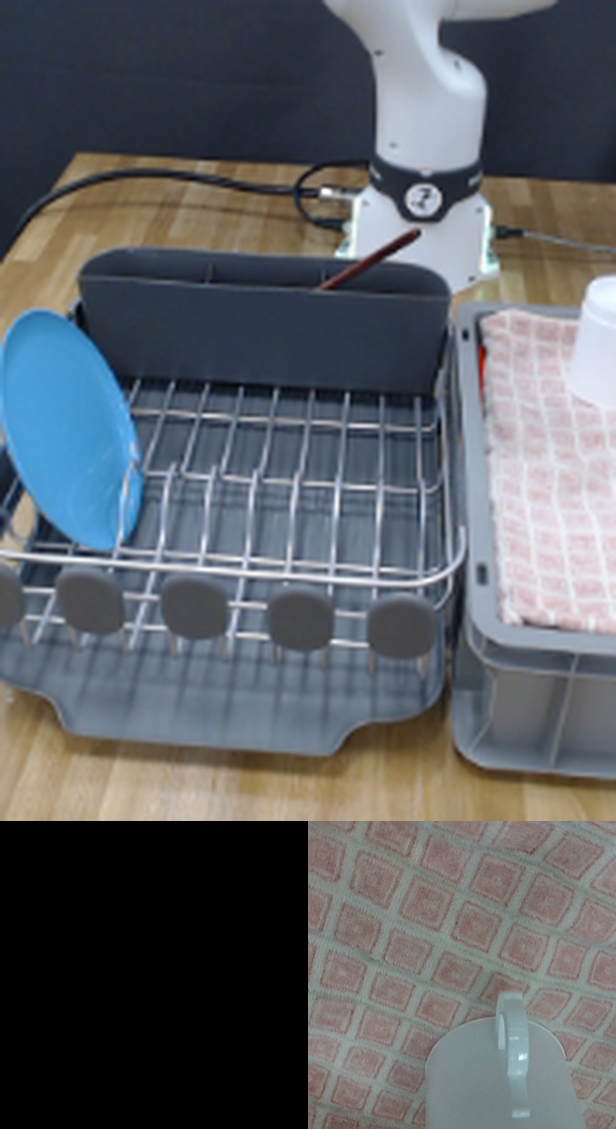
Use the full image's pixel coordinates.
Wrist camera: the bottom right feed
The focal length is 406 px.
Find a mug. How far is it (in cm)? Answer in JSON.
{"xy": [503, 1081], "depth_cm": 15.7}
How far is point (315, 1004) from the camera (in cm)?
18.5
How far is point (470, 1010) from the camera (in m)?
0.188
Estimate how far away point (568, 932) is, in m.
0.171
